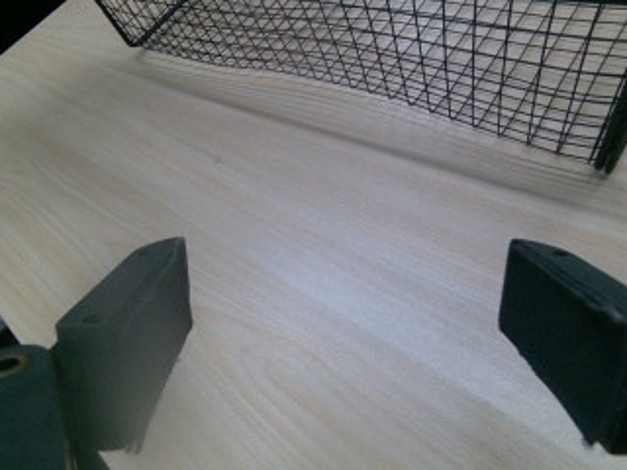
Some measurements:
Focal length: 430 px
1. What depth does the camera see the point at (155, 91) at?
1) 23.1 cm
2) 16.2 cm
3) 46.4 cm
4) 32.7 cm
4) 32.7 cm
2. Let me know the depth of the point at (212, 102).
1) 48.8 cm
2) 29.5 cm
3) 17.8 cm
2) 29.5 cm
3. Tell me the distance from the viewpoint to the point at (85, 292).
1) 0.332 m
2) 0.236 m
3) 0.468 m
2) 0.236 m
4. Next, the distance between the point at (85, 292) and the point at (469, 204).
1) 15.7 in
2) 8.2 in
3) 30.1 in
2) 8.2 in
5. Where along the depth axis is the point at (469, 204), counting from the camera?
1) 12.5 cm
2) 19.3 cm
2) 19.3 cm
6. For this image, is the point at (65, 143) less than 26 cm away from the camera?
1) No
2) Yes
1) No
